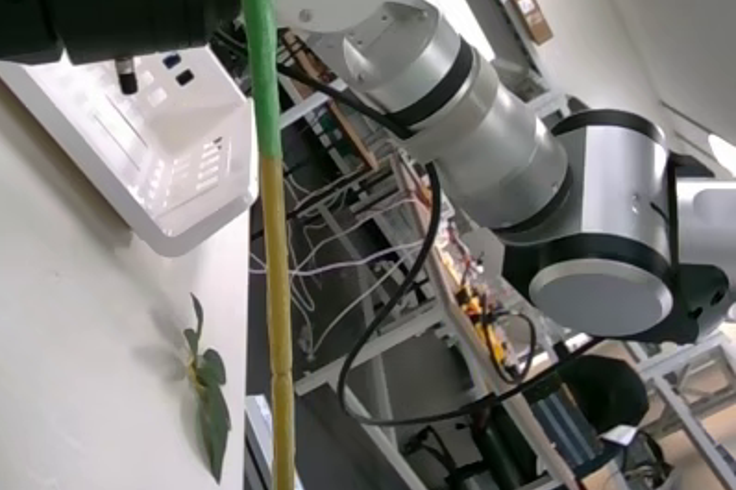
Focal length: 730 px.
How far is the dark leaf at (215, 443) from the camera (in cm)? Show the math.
True size ≈ 8.7 cm
Endpoints: (212, 383), (217, 481)
Apparent size = √((217 - 212)² + (481 - 383)²) = 98 px
Distance from the camera = focal length · true size / apparent size = 730 · 8.7 / 98 = 64.8 cm
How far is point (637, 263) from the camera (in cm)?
39.6
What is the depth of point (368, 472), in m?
3.127
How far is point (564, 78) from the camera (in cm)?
613.2
